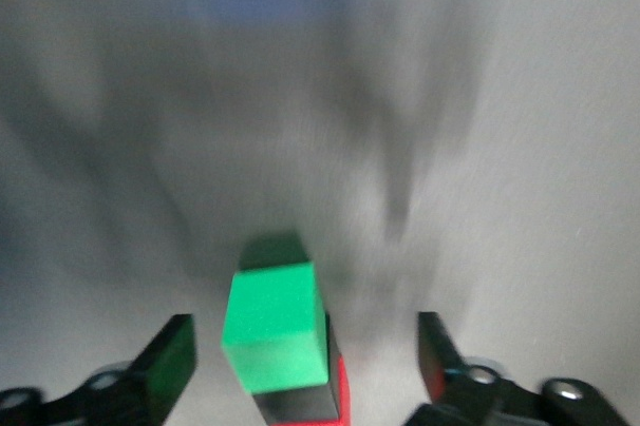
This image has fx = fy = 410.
How far am I from the green cube, measured at the fingertips (metres)? Roughly is fine. approximately 0.03 m
